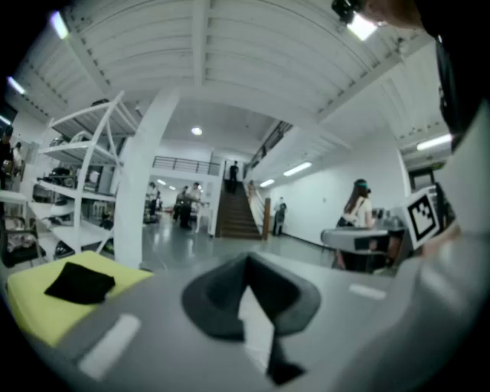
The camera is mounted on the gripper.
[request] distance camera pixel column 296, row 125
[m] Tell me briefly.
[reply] From the lens, pixel column 296, row 125 is about 1.782 meters away.
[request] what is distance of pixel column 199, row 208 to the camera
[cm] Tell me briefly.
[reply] The estimated depth of pixel column 199, row 208 from the camera is 322.2 centimeters.
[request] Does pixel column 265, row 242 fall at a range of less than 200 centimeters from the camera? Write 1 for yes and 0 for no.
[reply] 0
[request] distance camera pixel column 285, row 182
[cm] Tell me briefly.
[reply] Pixel column 285, row 182 lies at roughly 495.1 centimeters from the camera.
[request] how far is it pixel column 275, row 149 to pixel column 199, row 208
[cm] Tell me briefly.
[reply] The estimated distance from pixel column 199, row 208 to pixel column 275, row 149 is 287.5 centimeters.
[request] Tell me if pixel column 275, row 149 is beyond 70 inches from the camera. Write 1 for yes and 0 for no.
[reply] 1
